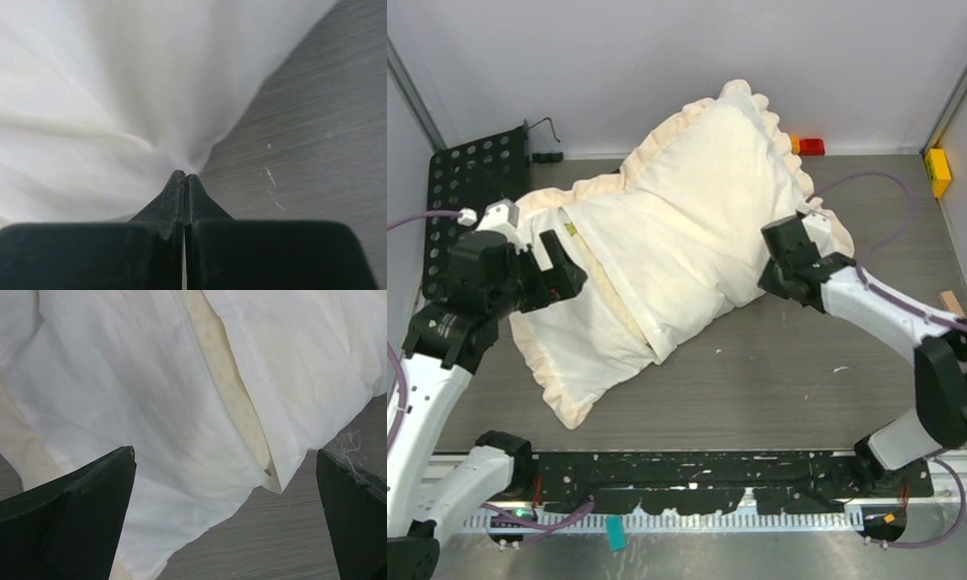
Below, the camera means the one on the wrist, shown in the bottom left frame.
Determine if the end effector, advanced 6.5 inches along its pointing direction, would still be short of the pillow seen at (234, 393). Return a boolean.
False
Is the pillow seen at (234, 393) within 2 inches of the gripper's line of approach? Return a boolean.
False
